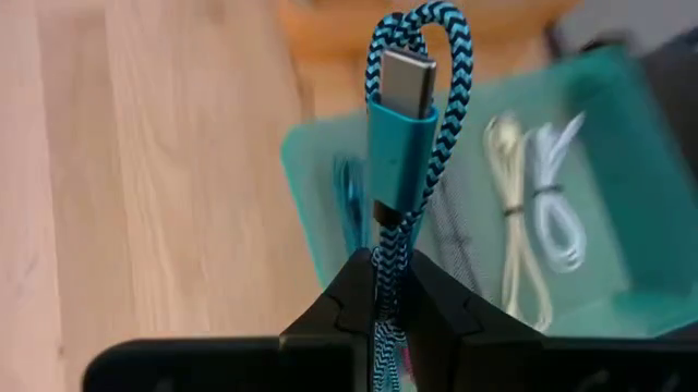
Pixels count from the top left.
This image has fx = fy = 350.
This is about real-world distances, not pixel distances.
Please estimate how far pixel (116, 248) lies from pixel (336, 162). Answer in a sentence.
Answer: Going straight from pixel (116, 248) to pixel (336, 162) covers 17.2 cm.
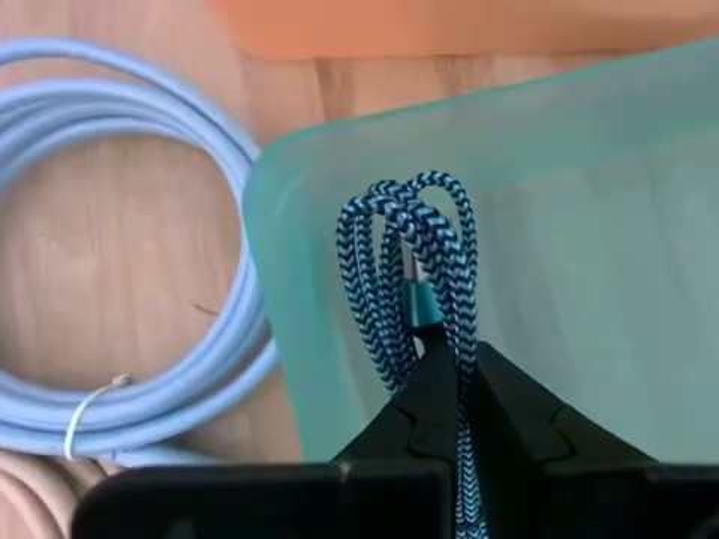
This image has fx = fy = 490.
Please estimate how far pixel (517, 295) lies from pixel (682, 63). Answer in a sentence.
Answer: Going straight from pixel (517, 295) to pixel (682, 63) covers 11.6 cm.
